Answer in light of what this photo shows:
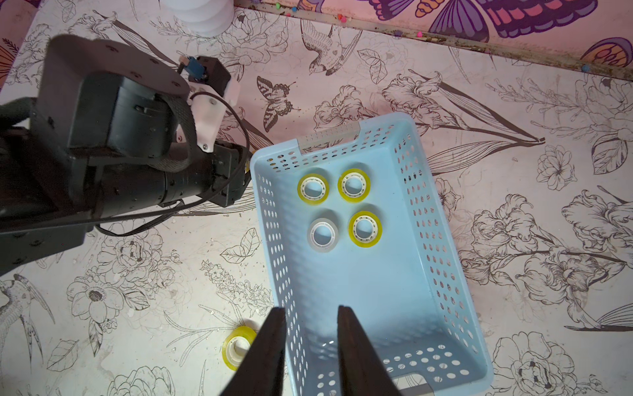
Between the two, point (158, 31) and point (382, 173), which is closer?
point (382, 173)

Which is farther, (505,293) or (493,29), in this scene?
(493,29)

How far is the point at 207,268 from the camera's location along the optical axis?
0.348 m

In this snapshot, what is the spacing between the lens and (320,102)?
37.4 cm

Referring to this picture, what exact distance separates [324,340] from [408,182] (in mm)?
243

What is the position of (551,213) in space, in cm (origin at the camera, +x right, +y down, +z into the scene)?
(35.2, 2.6, 32.5)

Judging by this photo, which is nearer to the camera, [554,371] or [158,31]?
[554,371]

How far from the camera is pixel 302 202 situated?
350 mm

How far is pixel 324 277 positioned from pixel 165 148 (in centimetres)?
25.6

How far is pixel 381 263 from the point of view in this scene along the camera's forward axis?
0.330 m

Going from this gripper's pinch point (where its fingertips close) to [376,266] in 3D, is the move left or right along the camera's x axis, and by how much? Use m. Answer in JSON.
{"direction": "right", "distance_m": 0.096}

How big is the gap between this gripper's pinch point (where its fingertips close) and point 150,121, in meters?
0.159

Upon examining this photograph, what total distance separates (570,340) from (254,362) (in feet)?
1.505

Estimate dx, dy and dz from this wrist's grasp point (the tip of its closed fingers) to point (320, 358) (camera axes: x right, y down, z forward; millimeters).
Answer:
(14, 166, 221)

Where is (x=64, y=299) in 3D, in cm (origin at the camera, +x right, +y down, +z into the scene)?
(-39.6, 15.8, 35.7)

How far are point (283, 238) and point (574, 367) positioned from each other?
1.393 feet

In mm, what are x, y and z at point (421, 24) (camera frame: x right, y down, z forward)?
(195, -279, 390)

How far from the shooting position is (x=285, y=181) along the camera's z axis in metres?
0.356

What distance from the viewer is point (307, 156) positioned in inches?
12.33

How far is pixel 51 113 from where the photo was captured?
14.0 cm

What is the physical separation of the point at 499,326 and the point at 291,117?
0.420 meters

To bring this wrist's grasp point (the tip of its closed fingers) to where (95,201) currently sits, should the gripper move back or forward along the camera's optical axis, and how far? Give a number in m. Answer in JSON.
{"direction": "forward", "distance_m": 0.053}

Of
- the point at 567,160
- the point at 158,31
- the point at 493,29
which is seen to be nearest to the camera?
the point at 567,160

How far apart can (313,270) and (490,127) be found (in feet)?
1.134

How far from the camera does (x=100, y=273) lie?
14.11 inches

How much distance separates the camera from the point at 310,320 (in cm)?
32.5

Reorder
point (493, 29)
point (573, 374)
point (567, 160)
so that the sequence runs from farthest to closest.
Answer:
point (493, 29) > point (567, 160) > point (573, 374)
